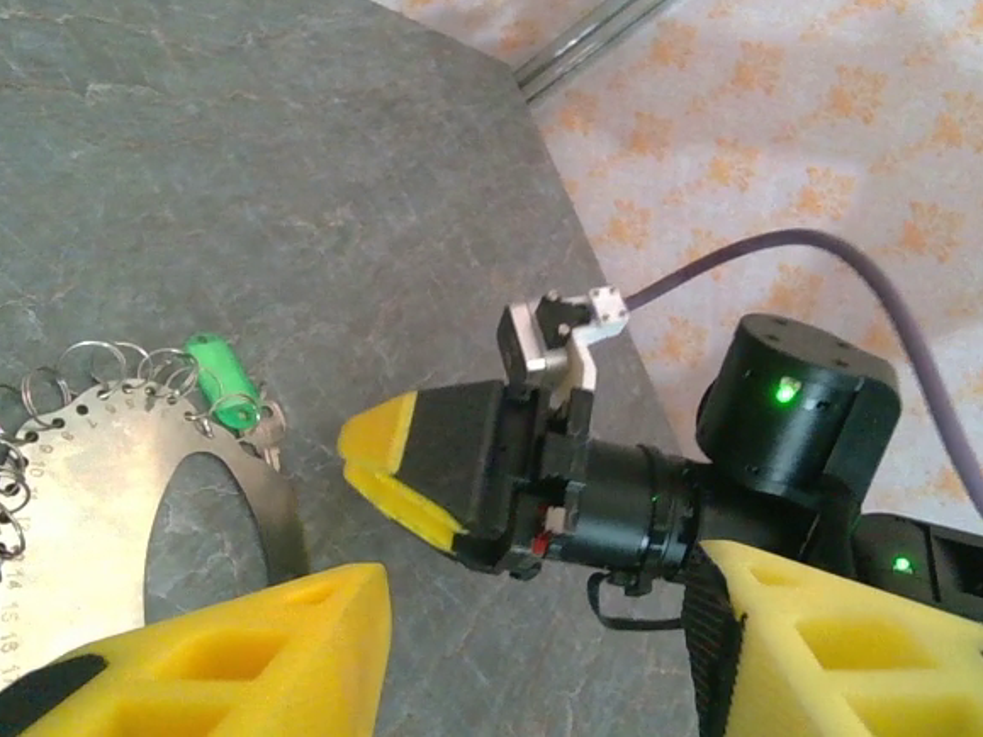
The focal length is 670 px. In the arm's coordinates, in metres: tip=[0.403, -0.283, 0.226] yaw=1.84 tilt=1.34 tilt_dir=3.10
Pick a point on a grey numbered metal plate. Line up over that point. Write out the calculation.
Grey numbered metal plate: pixel (99, 472)
Going straight down, the gripper lands: below the image
Error right in the image ≈ -0.007 m
Error up in the image ≈ 0.088 m
Image right, in the arm's axes = (cos(yaw), sin(yaw)) = (cos(1.84), sin(1.84)) = (-0.266, 0.964)
Image up, in the arm's axes = (-sin(yaw), cos(yaw)) = (-0.964, -0.266)
Move = error right × image right + error up × image up = -0.007 × (-0.266, 0.964) + 0.088 × (-0.964, -0.266) = (-0.083, -0.030) m
Target = tip + move = (0.403, -0.283) + (-0.083, -0.030) = (0.320, -0.313) m
Length of the move = √((-0.083)² + (-0.030)²) = 0.088 m
Already lined up (within 0.02 m)? 0.088 ≥ 0.02, so no
